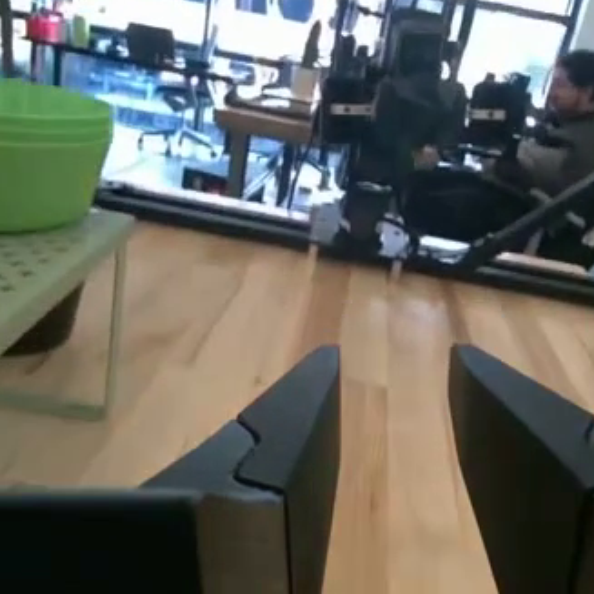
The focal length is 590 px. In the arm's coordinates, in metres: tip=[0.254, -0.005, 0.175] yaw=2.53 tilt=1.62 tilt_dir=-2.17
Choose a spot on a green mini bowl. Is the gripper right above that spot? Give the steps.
Green mini bowl: at (89, 131)
Going straight down, the gripper lands: below the picture
Offset right in the picture ~ -0.137 m
Offset up in the picture ~ 0.188 m
Picture right, in the arm's axes = (cos(yaw), sin(yaw)) = (cos(2.53), sin(2.53)) = (-0.819, 0.574)
Picture up, in the arm's axes = (-sin(yaw), cos(yaw)) = (-0.574, -0.819)
Move = offset right * picture right + offset up * picture up = -0.137 * (-0.819, 0.574) + 0.188 * (-0.574, -0.819) = (0.004, -0.233) m
Goal = tip + move = (0.254, -0.005) + (0.004, -0.233) = (0.258, -0.238) m
Length of the move = sqrt(0.004**2 + (-0.233)**2) = 0.233 m
Lined up (within 0.02 m)? 0.233 >= 0.02, so no
